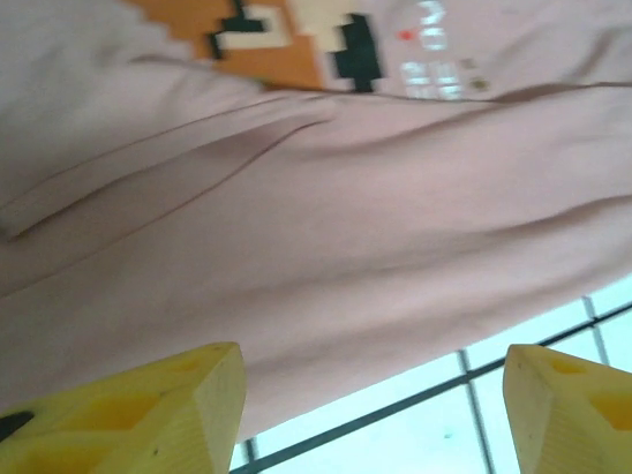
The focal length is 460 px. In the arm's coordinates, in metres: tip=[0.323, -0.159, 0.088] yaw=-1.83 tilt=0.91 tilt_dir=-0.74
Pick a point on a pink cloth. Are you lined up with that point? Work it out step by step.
Pink cloth: pixel (352, 237)
Where the gripper would land, going straight down: (255, 358)
Gap right in the picture: about 0.038 m
Gap up in the picture: about 0.048 m
Picture right, in the arm's axes = (cos(yaw), sin(yaw)) = (cos(-1.83), sin(-1.83)) = (-0.256, -0.967)
Picture up, in the arm's axes = (-sin(yaw), cos(yaw)) = (0.967, -0.256)
Move = gap right * picture right + gap up * picture up = 0.038 * (-0.256, -0.967) + 0.048 * (0.967, -0.256) = (0.037, -0.049) m
Goal = tip + move = (0.323, -0.159) + (0.037, -0.049) = (0.360, -0.208) m
Distance to move = sqrt(0.037^2 + (-0.049)^2) = 0.061 m
Lined up (within 0.02 m)? 0.061 >= 0.02, so no
